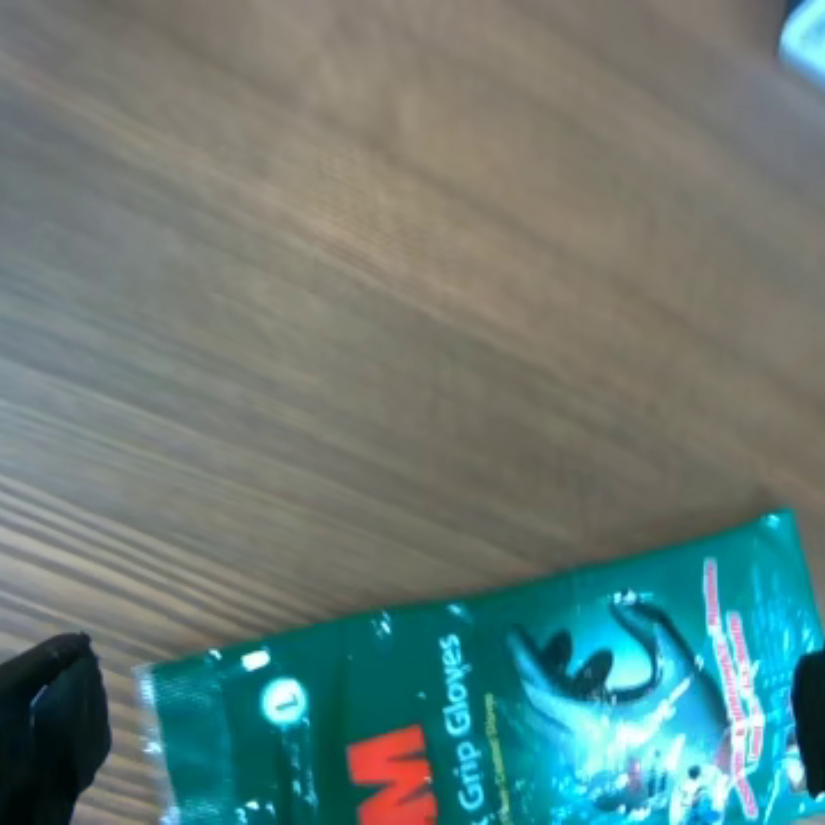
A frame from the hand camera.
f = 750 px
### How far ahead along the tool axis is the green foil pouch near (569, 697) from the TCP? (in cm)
14.7cm

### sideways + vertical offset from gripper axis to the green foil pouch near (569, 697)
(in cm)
Right 4.4cm, down 16.1cm

